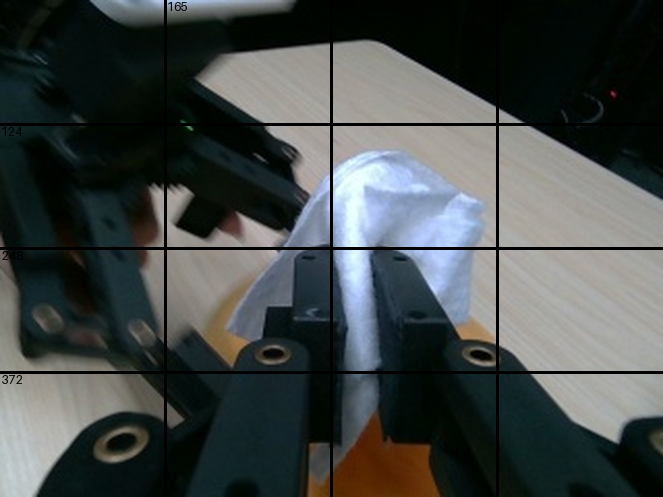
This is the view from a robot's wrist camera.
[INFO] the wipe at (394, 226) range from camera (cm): 12.5
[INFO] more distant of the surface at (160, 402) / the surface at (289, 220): surface at (160, 402)
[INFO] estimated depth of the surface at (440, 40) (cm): 149.9
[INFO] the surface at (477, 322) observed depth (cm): 30.6
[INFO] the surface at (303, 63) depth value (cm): 58.8
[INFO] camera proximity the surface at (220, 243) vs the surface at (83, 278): surface at (83, 278)
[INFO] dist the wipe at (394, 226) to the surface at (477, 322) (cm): 20.6
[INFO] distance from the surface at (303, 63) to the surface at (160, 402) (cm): 48.9
